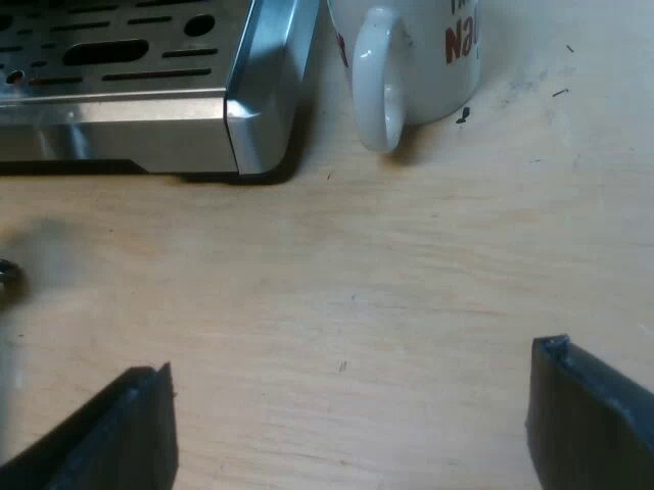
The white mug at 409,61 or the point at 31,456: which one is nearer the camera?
The point at 31,456

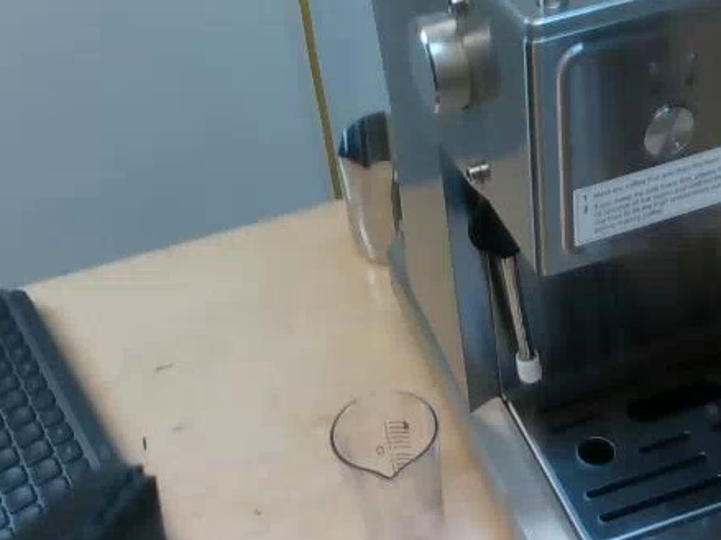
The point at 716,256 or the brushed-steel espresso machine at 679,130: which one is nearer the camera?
The brushed-steel espresso machine at 679,130

